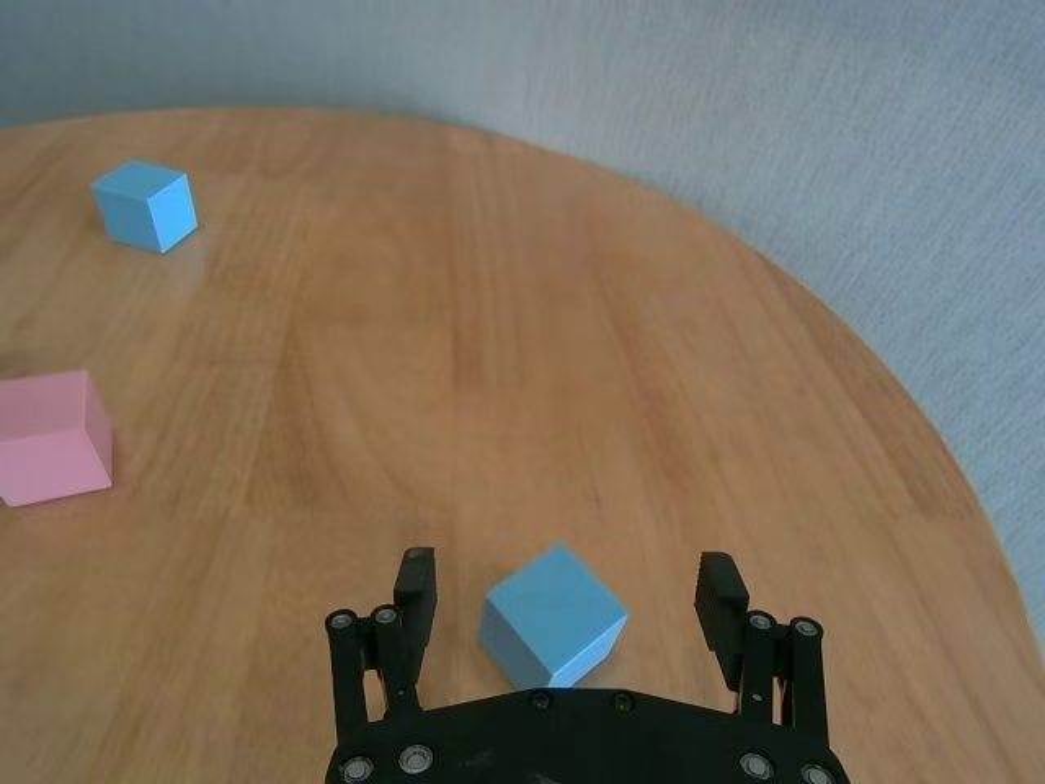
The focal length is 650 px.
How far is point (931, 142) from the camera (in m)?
0.38
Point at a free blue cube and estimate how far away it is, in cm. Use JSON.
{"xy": [142, 196], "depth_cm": 30.2}
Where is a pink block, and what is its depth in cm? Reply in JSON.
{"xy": [56, 432], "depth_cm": 20.1}
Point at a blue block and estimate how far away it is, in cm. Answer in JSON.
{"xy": [552, 621], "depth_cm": 18.2}
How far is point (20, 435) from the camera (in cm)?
19.8
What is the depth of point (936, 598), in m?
0.24
